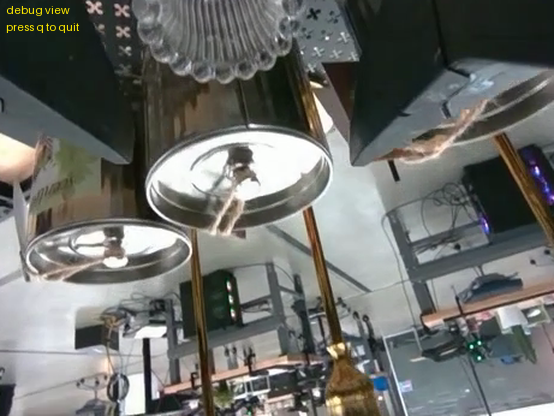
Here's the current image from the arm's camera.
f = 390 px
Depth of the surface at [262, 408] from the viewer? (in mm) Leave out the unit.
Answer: 3547
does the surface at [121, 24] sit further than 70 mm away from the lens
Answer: yes
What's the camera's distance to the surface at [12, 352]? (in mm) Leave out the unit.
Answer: 3879
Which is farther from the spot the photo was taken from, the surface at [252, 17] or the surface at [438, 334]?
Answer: surface at [438, 334]
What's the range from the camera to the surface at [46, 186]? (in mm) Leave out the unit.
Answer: 172
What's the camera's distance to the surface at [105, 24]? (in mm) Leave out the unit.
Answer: 179
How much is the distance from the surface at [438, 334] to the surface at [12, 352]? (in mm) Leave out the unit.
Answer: 4022
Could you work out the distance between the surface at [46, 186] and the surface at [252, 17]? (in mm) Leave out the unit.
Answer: 129
